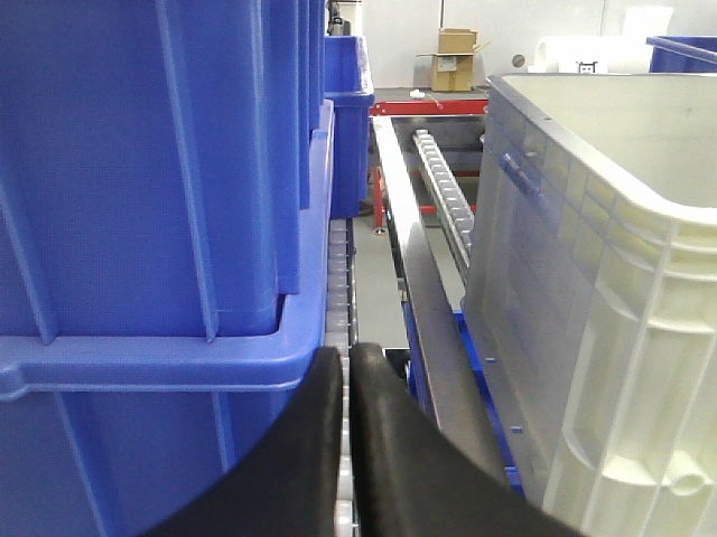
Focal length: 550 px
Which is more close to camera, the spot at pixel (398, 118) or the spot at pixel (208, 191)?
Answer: the spot at pixel (208, 191)
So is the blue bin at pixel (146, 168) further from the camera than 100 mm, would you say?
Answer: yes
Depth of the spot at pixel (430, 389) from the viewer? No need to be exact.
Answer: ~394 mm
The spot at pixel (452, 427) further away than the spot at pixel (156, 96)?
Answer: yes
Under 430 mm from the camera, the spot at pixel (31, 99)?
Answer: yes
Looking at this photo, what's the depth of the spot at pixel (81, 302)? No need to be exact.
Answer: ~221 mm
